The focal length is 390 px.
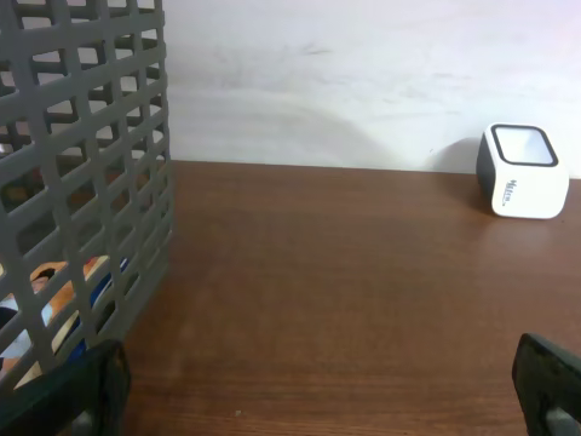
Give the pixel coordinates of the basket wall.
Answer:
[69, 182]

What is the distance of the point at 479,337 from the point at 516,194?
0.232m

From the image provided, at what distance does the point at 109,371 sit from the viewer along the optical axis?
0.297 ft

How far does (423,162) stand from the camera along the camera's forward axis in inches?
23.98

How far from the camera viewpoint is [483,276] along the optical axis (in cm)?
38.1

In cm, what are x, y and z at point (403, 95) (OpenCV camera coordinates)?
(16.6, -17.9, 56.2)

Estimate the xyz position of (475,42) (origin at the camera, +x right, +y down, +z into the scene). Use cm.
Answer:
(25.2, -23.9, 51.4)

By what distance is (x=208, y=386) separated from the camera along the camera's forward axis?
28.4 cm

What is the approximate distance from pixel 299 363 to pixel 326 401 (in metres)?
0.037

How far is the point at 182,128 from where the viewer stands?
2.086 ft

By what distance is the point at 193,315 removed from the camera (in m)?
0.347

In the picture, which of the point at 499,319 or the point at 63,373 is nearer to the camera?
the point at 63,373

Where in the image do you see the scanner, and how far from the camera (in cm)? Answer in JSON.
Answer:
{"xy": [522, 172], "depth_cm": 45.3}

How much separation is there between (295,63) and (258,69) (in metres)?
0.055

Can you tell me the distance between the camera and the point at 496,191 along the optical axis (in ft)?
1.540

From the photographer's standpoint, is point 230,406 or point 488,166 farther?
point 488,166

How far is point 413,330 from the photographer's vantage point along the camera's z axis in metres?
0.324

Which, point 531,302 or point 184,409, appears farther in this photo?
point 531,302

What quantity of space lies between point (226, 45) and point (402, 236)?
14.27 inches
